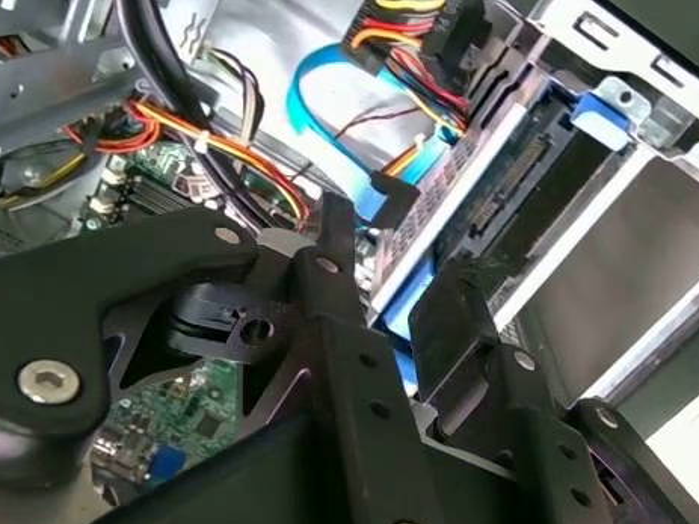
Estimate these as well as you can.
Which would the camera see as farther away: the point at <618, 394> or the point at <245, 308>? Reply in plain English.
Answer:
Farther: the point at <618, 394>
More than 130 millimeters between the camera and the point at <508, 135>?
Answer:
yes
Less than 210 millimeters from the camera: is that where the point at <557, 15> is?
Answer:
yes
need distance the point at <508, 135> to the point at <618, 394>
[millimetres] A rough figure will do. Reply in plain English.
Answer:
About 97 millimeters, straight-line.
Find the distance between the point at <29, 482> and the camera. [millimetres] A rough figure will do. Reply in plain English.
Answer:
The camera is 63 millimeters from the point at <29, 482>.
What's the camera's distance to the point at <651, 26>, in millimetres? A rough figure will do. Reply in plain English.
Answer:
About 154 millimeters from the camera.
